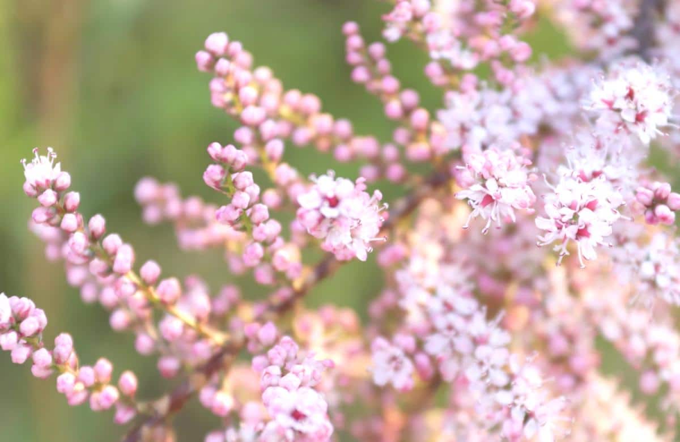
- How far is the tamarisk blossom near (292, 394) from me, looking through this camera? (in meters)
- Maybe 0.085 meters.
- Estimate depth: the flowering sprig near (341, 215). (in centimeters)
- Its depth is about 8.7 centimeters.
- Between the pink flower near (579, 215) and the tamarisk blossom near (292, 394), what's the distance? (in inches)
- The distance is about 1.1 inches.
